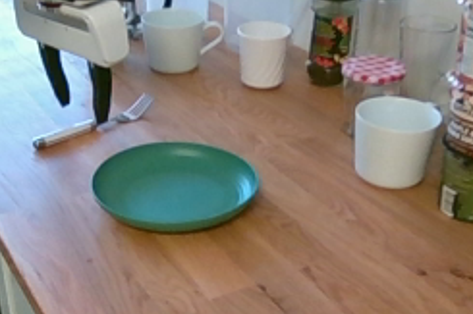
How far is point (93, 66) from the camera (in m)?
0.94
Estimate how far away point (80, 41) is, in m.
0.92
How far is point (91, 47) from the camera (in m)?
0.91
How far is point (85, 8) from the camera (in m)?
0.87
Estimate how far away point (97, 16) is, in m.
0.88
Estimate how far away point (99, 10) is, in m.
0.88
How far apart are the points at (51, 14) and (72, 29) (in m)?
0.05
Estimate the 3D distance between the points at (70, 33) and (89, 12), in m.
0.07
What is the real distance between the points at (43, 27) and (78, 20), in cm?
8.7
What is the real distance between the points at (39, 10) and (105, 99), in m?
0.14
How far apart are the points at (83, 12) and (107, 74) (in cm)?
10.3
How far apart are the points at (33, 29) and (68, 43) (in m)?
0.08
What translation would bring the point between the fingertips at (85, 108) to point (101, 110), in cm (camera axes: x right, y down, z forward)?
2.7, 1.0, -4.5
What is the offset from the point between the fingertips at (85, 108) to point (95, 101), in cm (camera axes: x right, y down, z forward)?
2.0, -0.2, -5.3
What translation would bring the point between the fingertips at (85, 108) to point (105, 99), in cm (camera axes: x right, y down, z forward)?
3.3, -0.4, -5.2
